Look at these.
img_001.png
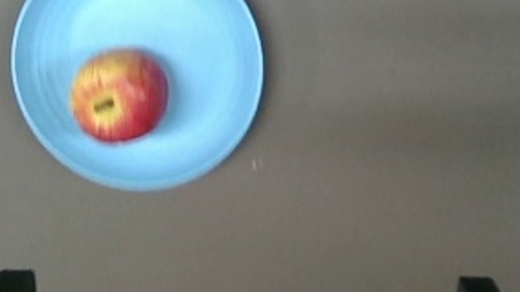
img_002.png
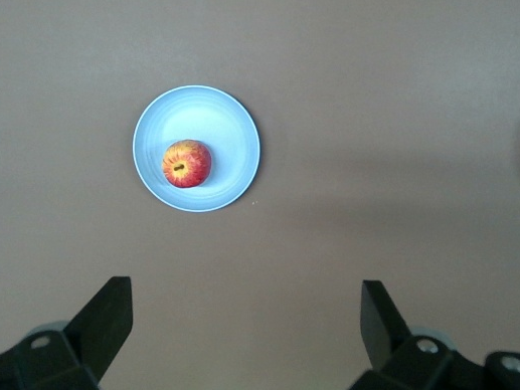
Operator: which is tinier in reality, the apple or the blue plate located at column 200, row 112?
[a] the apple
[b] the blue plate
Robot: a
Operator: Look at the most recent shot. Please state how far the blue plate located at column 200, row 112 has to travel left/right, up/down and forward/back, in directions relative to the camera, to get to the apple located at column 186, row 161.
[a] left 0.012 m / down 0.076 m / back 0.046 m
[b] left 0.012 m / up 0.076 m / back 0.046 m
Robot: a
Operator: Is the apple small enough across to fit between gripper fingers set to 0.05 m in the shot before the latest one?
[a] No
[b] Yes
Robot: a
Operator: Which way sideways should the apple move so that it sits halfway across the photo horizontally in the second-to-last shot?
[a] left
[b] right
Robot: b
